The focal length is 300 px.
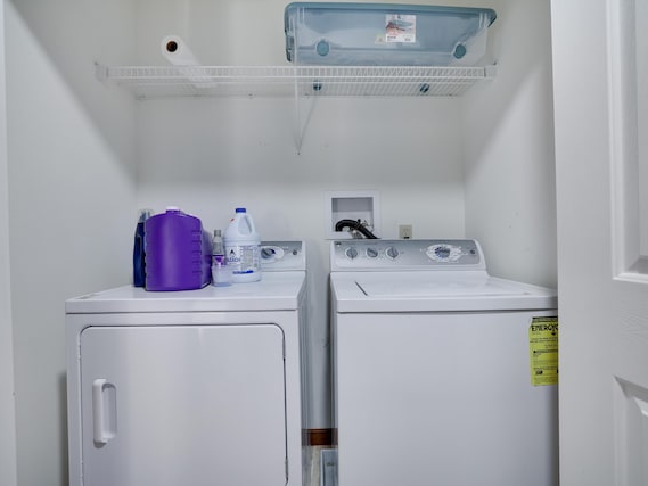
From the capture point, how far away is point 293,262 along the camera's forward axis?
161cm

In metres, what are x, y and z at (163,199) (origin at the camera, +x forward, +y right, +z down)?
(1.83, -0.98, -0.26)

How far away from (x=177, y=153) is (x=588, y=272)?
200 centimetres

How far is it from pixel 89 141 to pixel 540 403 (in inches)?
80.1

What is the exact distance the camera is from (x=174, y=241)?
1.09 metres

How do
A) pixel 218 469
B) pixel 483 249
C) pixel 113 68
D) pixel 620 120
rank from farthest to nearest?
pixel 483 249 → pixel 113 68 → pixel 218 469 → pixel 620 120

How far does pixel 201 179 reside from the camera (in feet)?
6.07

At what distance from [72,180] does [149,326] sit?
796mm

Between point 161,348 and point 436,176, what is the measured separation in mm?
1741

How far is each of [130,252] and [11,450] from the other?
0.99 metres

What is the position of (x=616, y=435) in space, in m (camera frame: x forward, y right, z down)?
(0.74, 0.71, 0.47)

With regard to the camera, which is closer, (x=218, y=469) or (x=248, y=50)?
(x=218, y=469)

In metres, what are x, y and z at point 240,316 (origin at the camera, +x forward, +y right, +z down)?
(0.93, -0.26, 0.23)

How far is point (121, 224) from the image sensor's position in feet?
5.33

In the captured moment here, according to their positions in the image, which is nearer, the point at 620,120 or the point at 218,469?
the point at 620,120

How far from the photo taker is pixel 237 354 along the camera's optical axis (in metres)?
0.92

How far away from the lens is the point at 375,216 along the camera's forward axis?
1.89 metres

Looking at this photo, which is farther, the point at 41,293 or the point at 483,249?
the point at 483,249

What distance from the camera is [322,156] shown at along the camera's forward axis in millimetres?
1880

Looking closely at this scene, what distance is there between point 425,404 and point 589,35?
1.09m

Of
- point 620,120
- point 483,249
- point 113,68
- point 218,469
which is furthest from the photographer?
point 483,249

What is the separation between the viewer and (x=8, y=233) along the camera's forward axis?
95 cm

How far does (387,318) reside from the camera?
0.93 m
